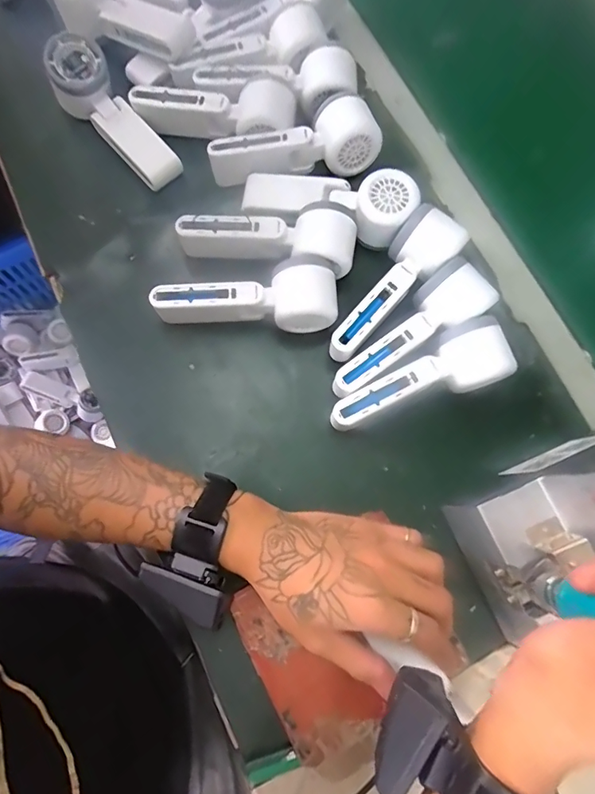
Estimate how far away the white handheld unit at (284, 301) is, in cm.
41.3
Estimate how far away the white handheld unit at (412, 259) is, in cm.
42.0
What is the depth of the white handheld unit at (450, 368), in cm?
39.8
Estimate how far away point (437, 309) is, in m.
0.386
